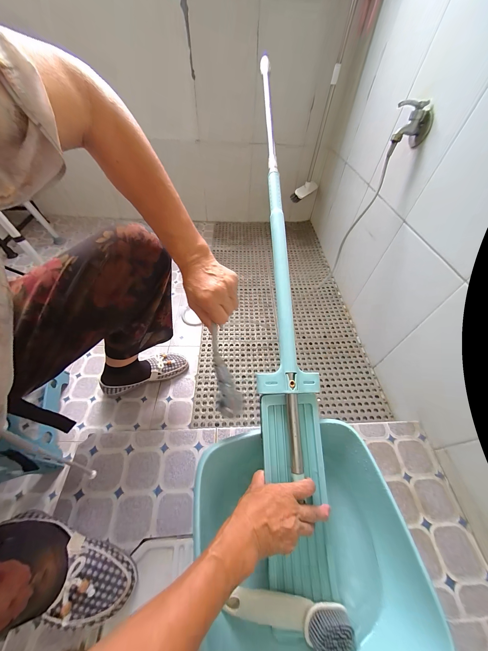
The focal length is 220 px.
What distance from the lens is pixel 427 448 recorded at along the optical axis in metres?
0.504

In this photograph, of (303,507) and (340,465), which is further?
(340,465)

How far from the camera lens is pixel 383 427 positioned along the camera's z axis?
52.2 cm

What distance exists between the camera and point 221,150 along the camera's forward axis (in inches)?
41.35

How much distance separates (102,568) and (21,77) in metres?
0.607

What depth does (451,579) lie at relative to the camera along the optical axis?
0.382 m

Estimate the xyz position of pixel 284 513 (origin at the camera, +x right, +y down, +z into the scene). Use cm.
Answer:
(5.9, 27.0, 31.0)

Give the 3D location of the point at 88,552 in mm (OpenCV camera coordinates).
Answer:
(-250, 364, 347)

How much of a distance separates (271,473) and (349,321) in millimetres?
648

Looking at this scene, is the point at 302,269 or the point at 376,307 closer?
the point at 376,307

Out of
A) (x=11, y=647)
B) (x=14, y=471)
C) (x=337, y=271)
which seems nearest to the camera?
(x=11, y=647)

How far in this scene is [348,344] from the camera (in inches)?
30.57

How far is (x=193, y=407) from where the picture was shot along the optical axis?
2.085 feet

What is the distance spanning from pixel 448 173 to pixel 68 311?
0.883 m

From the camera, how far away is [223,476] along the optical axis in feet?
1.365

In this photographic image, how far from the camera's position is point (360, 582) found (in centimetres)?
36.0

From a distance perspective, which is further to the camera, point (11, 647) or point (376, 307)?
point (376, 307)

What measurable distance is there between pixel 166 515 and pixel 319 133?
1513mm

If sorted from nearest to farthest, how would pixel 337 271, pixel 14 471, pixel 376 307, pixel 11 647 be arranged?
pixel 11 647
pixel 14 471
pixel 376 307
pixel 337 271

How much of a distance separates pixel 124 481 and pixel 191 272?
17.50 inches

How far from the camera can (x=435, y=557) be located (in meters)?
0.397

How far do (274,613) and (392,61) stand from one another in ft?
4.486

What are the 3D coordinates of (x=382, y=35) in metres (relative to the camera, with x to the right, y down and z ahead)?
(0.433, -0.909, 0.677)
